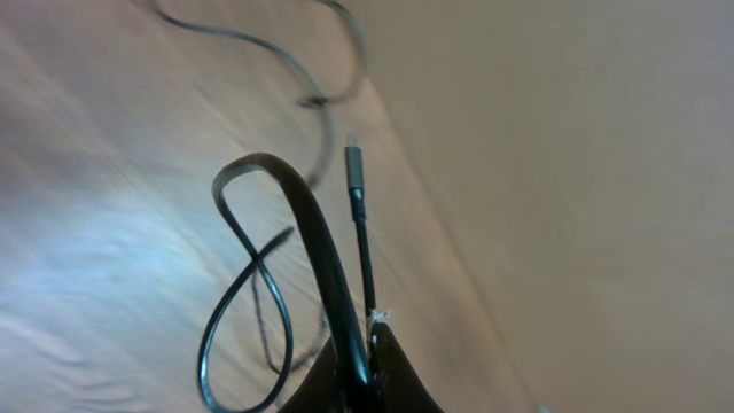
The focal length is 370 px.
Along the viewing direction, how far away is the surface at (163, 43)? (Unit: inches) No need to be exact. About 16 in.
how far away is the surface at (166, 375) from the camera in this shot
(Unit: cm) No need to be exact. It's 43 cm away.
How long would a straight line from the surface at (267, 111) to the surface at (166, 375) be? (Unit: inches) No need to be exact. Roughly 14 in in a straight line.
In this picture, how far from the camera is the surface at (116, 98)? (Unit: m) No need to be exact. It's about 0.39 m away.
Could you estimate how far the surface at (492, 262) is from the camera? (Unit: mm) It's 776 mm away.
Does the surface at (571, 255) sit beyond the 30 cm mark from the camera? yes
